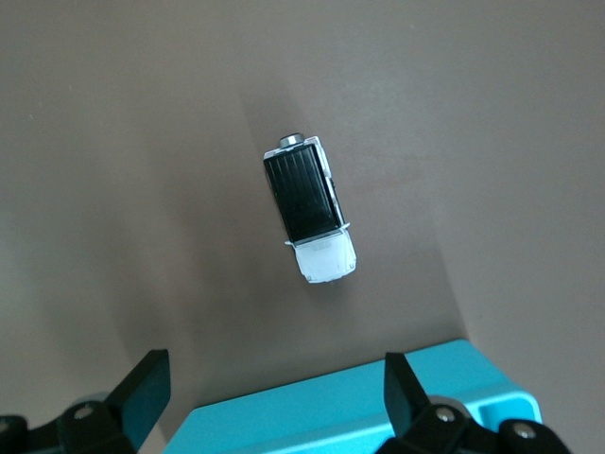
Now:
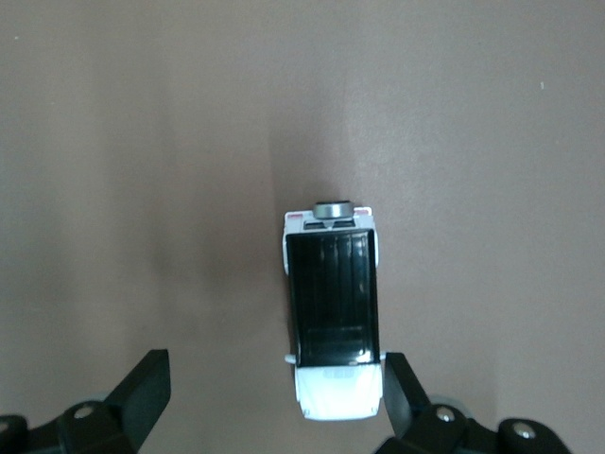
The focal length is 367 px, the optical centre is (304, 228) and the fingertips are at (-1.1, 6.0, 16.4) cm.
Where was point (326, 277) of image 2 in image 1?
[293, 179]
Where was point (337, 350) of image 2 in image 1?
[312, 224]
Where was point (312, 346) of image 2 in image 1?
[296, 226]
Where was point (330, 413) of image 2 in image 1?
[324, 276]
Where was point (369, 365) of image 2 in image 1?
[338, 235]
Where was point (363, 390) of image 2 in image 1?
[340, 253]
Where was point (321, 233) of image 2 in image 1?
[283, 153]
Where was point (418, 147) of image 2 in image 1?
[341, 90]
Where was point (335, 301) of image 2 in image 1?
[302, 193]
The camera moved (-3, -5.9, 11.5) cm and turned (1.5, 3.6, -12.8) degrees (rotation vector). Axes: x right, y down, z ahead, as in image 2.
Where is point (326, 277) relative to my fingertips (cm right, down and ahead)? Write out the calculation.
Match in image 1: (293, 179)
Lens distortion: small
Without the rotation = (293, 179) rotated by (-1.5, -3.6, 12.8) degrees = (280, 185)
Shift in y = 185 − 277 = -92 px
Pixels from centre = 185 − 228 = -43 px
Depth = (focal length × move down − pixels from centre × move ahead) ÷ shift = (367 × (-5.9) − (-43) × 11.5) ÷ (-92) = (-2165.3 − (-494.5)) ÷ (-92) = -1670.8 ÷ (-92) = 18.2 cm
Right of the camera = (x − centre x) × depth ÷ focal length = (326 − 304) × 18.2 ÷ 367 = 1.1 cm
Down from the camera = (y − centre y) × depth ÷ focal length = (277 − 228) × 18.2 ÷ 367 = 2.4 cm
From the fingertips = (right, down, depth) − fingertips = (1.1, 2.4, 18.2) − (-1.1, 6.0, 16.4) = (2.2, -3.6, 1.8) cm
Would closing now pinch that exact spot? no
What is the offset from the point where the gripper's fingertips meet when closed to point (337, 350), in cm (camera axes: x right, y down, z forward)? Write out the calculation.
Match in image 1: (312, 224)
Lens distortion: small
Without the rotation = (312, 224) rotated by (-1.5, -3.6, 12.8) degrees = (289, 233)
Shift in y = 233 − 350 = -117 px
Pixels from centre = 233 − 228 = 5 px
Depth = (focal length × move down − pixels from centre × move ahead) ÷ shift = (367 × (-5.9) − 5 × 11.5) ÷ (-117) = (-2165.3 − 57.5) ÷ (-117) = -2222.8 ÷ (-117) = 19.0 cm
Right of the camera = (x − centre x) × depth ÷ focal length = (337 − 304) × 19.0 ÷ 367 = 1.7 cm
Down from the camera = (y − centre y) × depth ÷ focal length = (350 − 228) × 19.0 ÷ 367 = 6.3 cm
From the fingertips = (right, down, depth) − fingertips = (1.7, 6.3, 19.0) − (-1.1, 6.0, 16.4) = (2.8, 0.3, 2.6) cm
Would closing now pinch that exact spot? no
